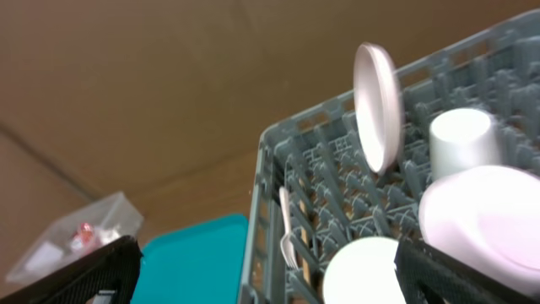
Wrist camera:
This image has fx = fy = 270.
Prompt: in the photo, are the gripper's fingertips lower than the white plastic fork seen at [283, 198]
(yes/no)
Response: Yes.

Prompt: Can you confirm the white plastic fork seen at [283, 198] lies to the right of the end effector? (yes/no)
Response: yes

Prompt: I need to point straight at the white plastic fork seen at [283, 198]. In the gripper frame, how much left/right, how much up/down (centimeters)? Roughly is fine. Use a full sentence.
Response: The alignment correction needed for the white plastic fork seen at [283, 198] in the gripper's own frame is 2 cm to the right and 20 cm down.

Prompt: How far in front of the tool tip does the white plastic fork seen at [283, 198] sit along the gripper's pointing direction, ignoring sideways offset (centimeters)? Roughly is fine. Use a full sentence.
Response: The along-axis distance from the fingertips to the white plastic fork seen at [283, 198] works out to 32 cm.

